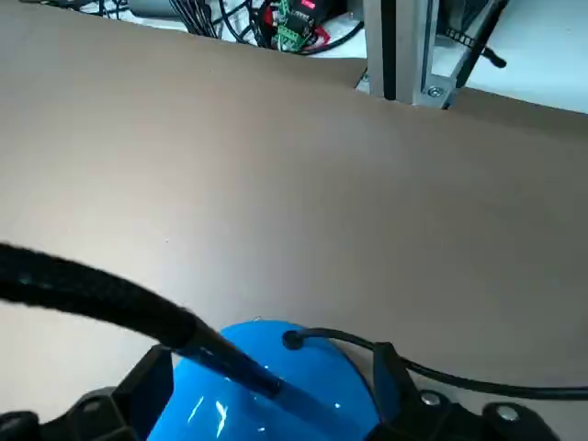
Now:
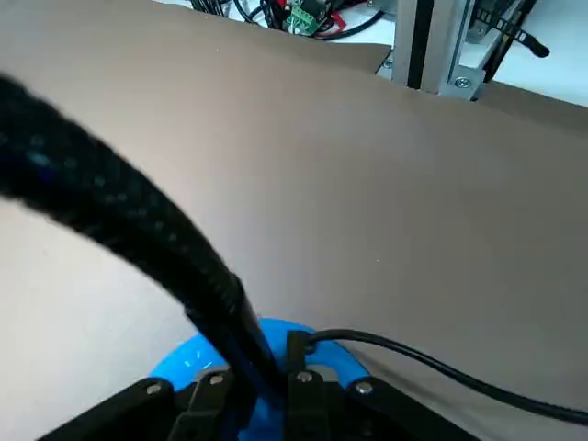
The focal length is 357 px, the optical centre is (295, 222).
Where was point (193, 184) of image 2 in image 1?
[197, 202]
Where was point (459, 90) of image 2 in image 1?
[432, 99]
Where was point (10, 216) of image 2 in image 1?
[43, 241]
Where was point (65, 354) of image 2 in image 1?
[100, 358]
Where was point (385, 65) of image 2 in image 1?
[364, 79]
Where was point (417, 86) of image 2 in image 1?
[393, 98]
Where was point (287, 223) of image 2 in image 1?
[280, 234]
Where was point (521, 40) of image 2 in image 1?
[482, 53]
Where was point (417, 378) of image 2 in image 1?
hidden
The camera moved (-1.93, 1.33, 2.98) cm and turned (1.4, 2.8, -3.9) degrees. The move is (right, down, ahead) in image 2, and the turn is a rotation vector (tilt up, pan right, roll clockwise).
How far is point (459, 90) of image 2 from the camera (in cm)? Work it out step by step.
In image 1: (432, 99)
Lens distortion: small
With the camera's turn undone = (432, 99) rotated by (-1.4, -2.8, 3.9) degrees = (419, 119)
Parallax in x = 419 − 459 = -40 px
Pixels from centre = 419 − 295 = 124 px
Depth = (focal length × move right − pixels from centre × move ahead) / parallax = (357 × (-1.93) − 124 × 2.98) / (-40) = (-689.01 − 369.52) / (-40) = -1058.53 / (-40) = 26.5 cm
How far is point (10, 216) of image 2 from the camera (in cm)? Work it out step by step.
In image 1: (43, 241)
Lens distortion: small
With the camera's turn undone = (43, 241) rotated by (-1.4, -2.8, 3.9) degrees = (15, 232)
Parallax in y = 232 − 216 = 16 px
Pixels from centre = 232 − 222 = 10 px
Depth = (focal length × move down − pixels from centre × move ahead) / parallax = (357 × 1.33 − 10 × 2.98) / 16 = (474.81 − 29.8) / 16 = 445.01 / 16 = 27.8 cm
